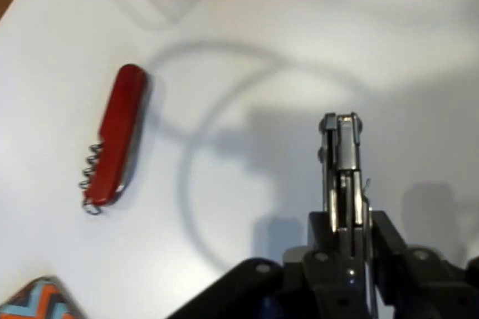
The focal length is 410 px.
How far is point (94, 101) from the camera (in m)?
0.270
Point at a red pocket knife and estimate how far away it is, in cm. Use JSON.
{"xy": [118, 134], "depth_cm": 25.4}
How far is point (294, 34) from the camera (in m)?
0.278
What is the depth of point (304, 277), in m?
0.124
